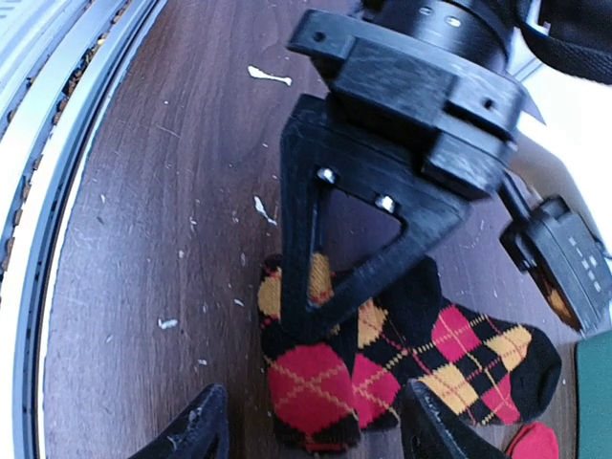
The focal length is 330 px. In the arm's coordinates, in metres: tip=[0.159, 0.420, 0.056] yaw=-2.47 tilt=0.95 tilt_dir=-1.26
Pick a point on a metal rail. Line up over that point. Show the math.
Metal rail: at (62, 147)
Where the gripper would land: (292, 398)
Offset right in the picture ≈ -0.118 m
Offset up in the picture ≈ 0.103 m
Picture right, in the arm's axes = (cos(yaw), sin(yaw)) = (cos(-2.47), sin(-2.47)) = (-0.783, -0.622)
Picture up, in the arm's axes = (-sin(yaw), cos(yaw)) = (0.622, -0.783)
Move = offset right × picture right + offset up × picture up = -0.118 × (-0.783, -0.622) + 0.103 × (0.622, -0.783) = (0.156, -0.007) m
Goal = tip + move = (0.159, 0.420) + (0.156, -0.007) = (0.315, 0.413) m
Distance to move = √(0.156² + (-0.007)²) = 0.156 m
Lined up already (within 0.02 m)? 0.156 ≥ 0.02, so no
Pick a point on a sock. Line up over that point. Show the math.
Sock: at (309, 375)
Where the gripper would land: (292, 398)
Offset right in the picture ≈ 0.006 m
Offset up in the picture ≈ 0.009 m
Picture right, in the arm's axes = (cos(yaw), sin(yaw)) = (cos(-2.47), sin(-2.47)) = (-0.783, -0.622)
Picture up, in the arm's axes = (-sin(yaw), cos(yaw)) = (0.622, -0.783)
Move = offset right × picture right + offset up × picture up = 0.006 × (-0.783, -0.622) + 0.009 × (0.622, -0.783) = (0.001, -0.011) m
Goal = tip + move = (0.159, 0.420) + (0.001, -0.011) = (0.160, 0.409) m
Distance to move = √(0.001² + (-0.011)²) = 0.011 m
Lined up already (within 0.02 m)? 0.011 < 0.02, so yes
